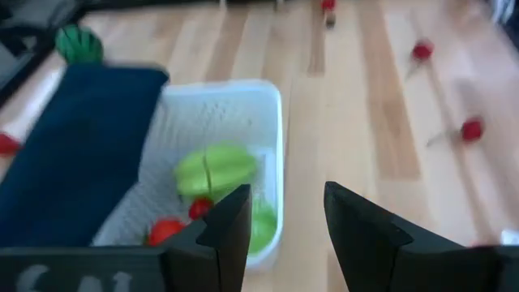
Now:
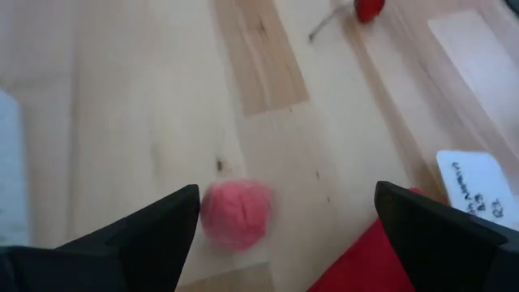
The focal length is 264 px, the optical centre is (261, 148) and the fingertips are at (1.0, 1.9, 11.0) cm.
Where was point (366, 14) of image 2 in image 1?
[469, 136]
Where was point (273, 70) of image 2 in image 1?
[401, 158]
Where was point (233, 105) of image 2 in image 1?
[375, 171]
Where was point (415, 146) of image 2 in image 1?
[487, 223]
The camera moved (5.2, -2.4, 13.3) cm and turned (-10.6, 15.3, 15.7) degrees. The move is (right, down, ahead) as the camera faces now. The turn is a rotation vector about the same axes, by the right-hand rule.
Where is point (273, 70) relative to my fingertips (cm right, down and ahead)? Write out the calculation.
Same point in image 1: (401, 158)
Lens distortion: small
Corrected for the turn = (401, 158) rotated by (10.6, -15.3, -15.7) degrees = (314, 84)
Disparity in x = 314 - 273 = 41 px
Pixels from centre = 314 - 261 = 53 px
Depth = (focal length · move right - pixels from centre · move ahead) / disparity = (264 · 5.2 - 53 · 13.3) / 41 = (1372.8 - 704.9) / 41 = 667.9 / 41 = 16.3 cm
Right of the camera = (x - centre x) · depth / focal length = (273 - 261) · 16.3 / 264 = 0.7 cm
Down from the camera = (y - centre y) · depth / focal length = (70 - 148) · 16.3 / 264 = -4.8 cm
From the fingertips = (right, down, depth) - fingertips = (0.7, -4.8, 16.3) - (1.0, 1.9, 11.0) = (-0.3, -6.7, 5.3) cm
If I closed now, would that point be between the fingertips? no
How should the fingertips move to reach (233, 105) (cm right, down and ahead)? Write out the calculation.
Same point in image 1: (375, 171)
Lens distortion: small
Corrected for the turn = (375, 171) rotated by (10.6, -15.3, -15.7) degrees = (295, 102)
Disparity in x = 295 - 233 = 62 px
Pixels from centre = 295 - 261 = 34 px
Depth = (focal length · move right - pixels from centre · move ahead) / disparity = (264 · 5.2 - 34 · 13.3) / 62 = (1372.8 - 452.2) / 62 = 920.6 / 62 = 14.8 cm
Right of the camera = (x - centre x) · depth / focal length = (233 - 261) · 14.8 / 264 = -1.6 cm
Down from the camera = (y - centre y) · depth / focal length = (105 - 148) · 14.8 / 264 = -2.4 cm
From the fingertips = (right, down, depth) - fingertips = (-1.6, -2.4, 14.8) - (1.0, 1.9, 11.0) = (-2.6, -4.3, 3.8) cm
If I closed now, would that point be between the fingertips? no
